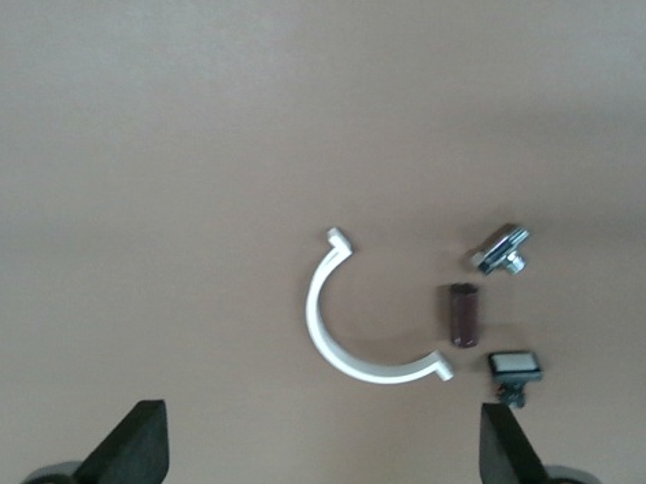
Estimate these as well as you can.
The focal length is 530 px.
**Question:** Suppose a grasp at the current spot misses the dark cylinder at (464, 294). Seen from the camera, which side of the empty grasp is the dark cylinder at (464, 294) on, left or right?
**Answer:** right

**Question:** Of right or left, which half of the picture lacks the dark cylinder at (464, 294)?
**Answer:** left

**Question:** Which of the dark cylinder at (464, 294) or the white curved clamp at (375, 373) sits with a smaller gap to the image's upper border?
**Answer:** the dark cylinder

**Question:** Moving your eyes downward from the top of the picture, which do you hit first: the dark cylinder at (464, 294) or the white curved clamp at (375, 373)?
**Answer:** the dark cylinder

